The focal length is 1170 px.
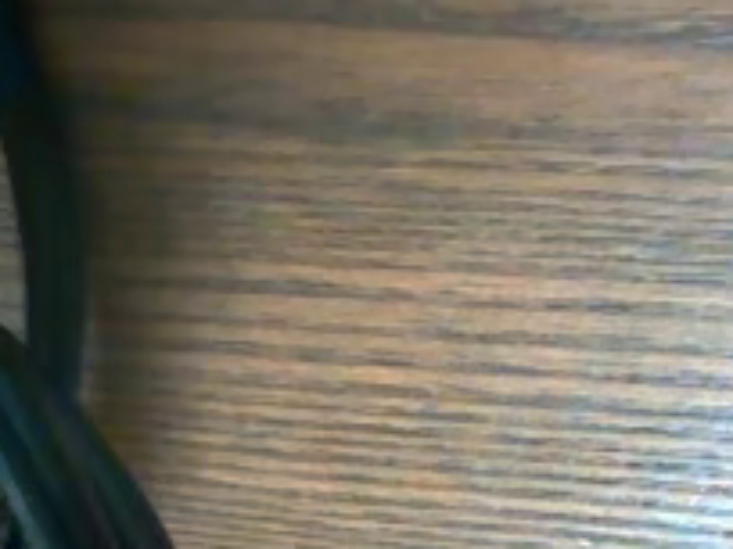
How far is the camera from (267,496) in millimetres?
116

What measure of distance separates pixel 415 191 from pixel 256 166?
0.01 metres

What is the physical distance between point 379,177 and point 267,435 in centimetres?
2.8

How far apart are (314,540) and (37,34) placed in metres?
0.06

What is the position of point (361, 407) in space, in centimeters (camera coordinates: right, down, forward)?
(-0.1, 1.3, 11.2)

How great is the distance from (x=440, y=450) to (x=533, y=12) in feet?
0.13

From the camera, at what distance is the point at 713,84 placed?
0.10m

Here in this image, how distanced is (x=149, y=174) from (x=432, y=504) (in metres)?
0.04

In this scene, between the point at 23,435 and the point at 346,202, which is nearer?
the point at 23,435

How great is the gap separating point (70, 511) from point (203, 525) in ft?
0.12

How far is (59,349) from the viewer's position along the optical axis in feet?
0.36

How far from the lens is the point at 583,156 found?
0.343ft

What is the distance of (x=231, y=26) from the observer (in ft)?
0.34

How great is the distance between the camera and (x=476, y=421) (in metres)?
0.11

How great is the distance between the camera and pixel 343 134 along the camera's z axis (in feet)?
0.35

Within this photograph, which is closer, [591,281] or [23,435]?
[23,435]

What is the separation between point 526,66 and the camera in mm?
103

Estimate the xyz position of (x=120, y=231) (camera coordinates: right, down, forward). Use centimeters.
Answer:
(-2.4, -0.4, 11.0)

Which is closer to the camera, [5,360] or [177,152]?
[5,360]

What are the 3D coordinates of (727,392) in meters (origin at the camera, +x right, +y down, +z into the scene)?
(0.032, 0.011, 0.109)

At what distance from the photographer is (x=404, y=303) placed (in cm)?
10.9
